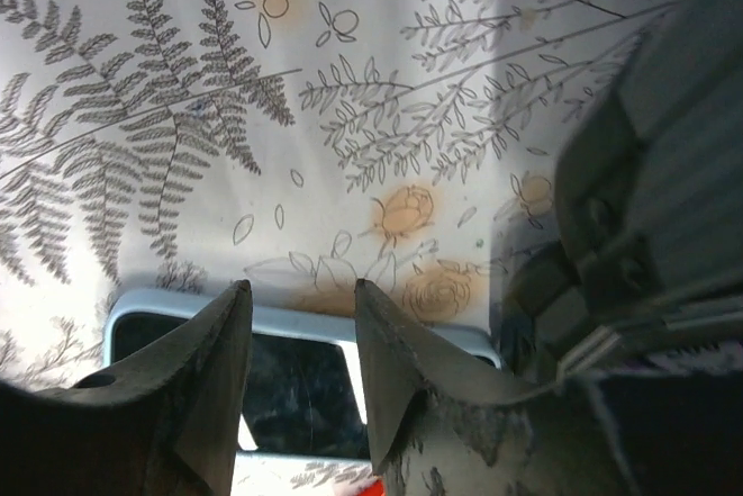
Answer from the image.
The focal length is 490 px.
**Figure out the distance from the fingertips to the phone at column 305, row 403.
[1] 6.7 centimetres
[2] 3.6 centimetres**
1

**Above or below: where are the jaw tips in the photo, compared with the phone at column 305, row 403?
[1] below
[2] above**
2

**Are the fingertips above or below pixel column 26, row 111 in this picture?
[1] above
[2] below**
2

